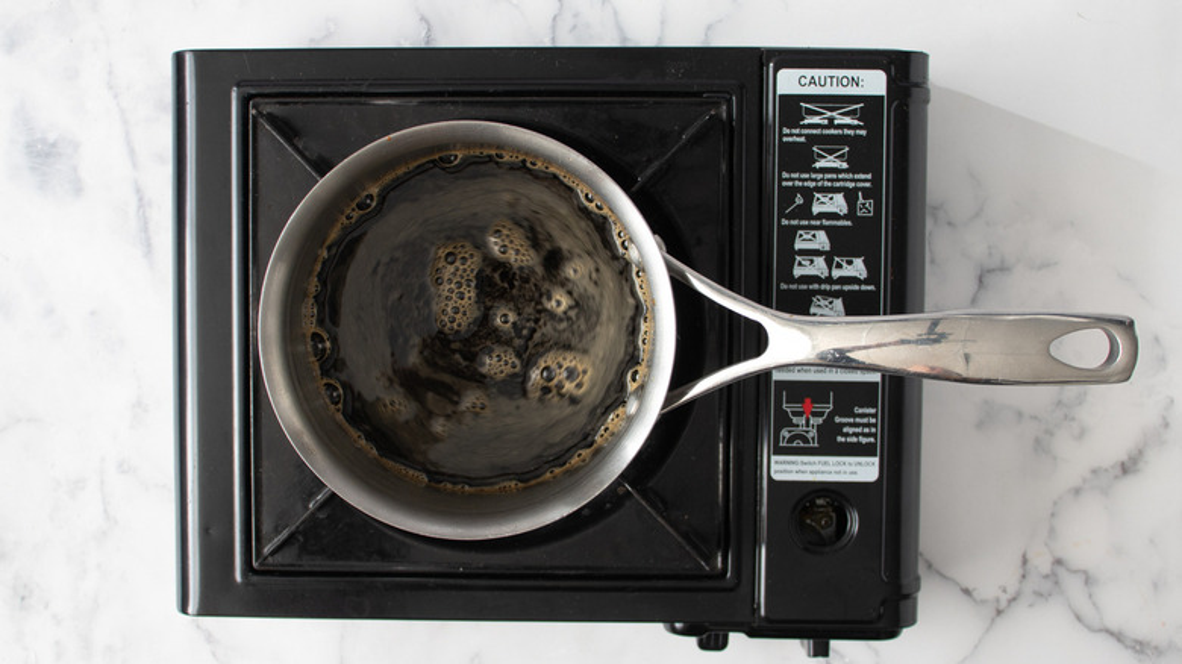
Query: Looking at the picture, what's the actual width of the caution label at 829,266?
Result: 2.0 inches
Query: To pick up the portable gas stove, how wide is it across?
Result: 13.4 inches
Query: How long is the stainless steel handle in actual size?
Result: 7.4 inches
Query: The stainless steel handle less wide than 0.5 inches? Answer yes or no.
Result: no
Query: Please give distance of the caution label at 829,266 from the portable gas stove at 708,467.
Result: 4.3 inches
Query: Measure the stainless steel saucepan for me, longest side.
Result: 14.5 inches
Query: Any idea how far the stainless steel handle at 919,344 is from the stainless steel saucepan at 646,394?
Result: 4.5 inches
